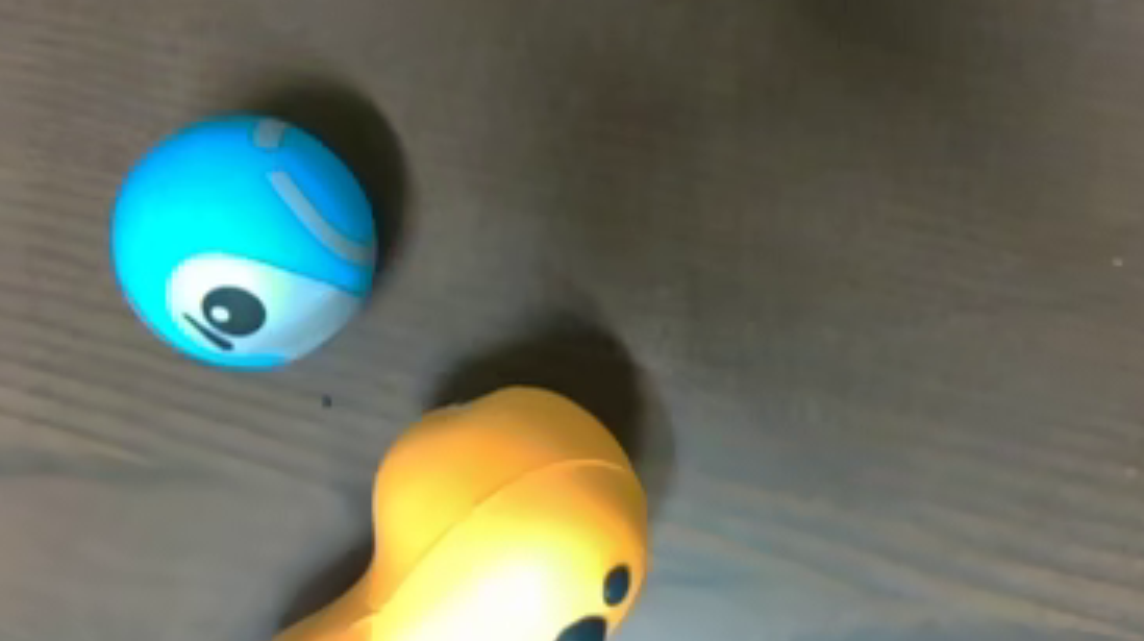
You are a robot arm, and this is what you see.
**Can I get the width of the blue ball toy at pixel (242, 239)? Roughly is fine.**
2 inches

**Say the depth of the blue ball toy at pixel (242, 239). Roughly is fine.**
8 inches

